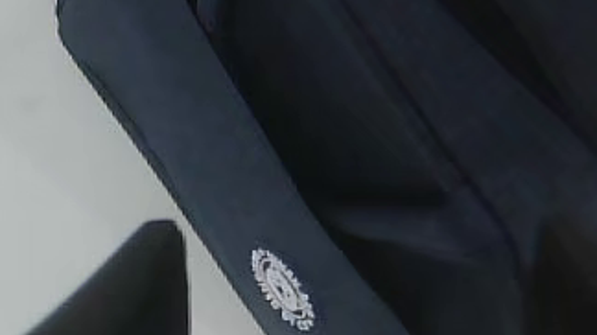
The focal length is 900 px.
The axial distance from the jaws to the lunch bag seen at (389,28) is 4.4 inches.
